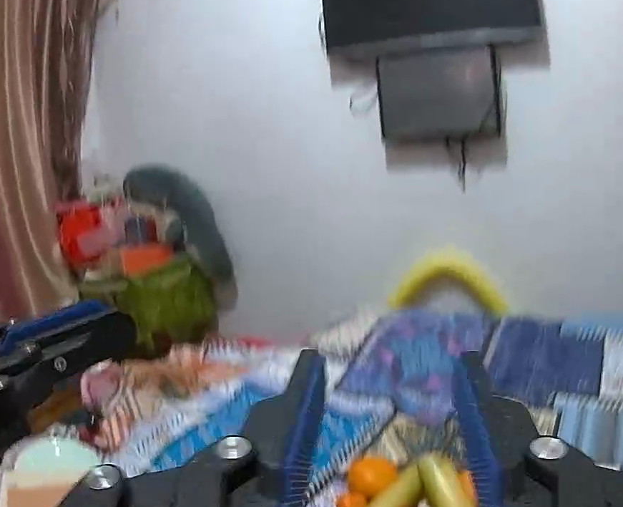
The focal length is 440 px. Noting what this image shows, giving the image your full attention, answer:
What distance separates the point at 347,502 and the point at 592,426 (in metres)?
0.354

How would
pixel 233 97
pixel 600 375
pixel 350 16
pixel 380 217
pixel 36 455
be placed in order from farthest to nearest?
1. pixel 233 97
2. pixel 380 217
3. pixel 350 16
4. pixel 36 455
5. pixel 600 375

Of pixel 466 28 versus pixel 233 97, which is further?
pixel 233 97

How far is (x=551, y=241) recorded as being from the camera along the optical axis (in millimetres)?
1309

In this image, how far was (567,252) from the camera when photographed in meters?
1.292

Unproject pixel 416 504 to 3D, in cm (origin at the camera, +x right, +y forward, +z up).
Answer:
(9.9, 39.3, -25.8)

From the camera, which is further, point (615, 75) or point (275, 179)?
point (275, 179)

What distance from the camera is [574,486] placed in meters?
0.057

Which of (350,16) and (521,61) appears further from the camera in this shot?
(350,16)

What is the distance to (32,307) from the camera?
1594mm

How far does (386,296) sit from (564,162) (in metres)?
0.796

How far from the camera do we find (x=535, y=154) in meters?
1.266

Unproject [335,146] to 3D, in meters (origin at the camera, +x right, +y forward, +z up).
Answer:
(0.082, 1.562, 0.384)

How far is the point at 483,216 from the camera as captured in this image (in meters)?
1.396

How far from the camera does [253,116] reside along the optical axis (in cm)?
167.6

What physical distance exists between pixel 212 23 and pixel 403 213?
1131 millimetres

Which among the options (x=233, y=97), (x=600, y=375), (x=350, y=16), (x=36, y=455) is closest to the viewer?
(x=600, y=375)

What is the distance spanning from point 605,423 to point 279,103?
4.891 ft

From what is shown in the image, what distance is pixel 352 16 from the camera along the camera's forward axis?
1343 millimetres

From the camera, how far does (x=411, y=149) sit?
1.447 meters

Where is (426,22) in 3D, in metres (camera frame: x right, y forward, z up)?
(0.343, 1.245, 0.742)

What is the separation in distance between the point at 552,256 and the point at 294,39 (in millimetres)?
1213

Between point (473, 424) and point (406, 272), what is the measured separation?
151.1 centimetres
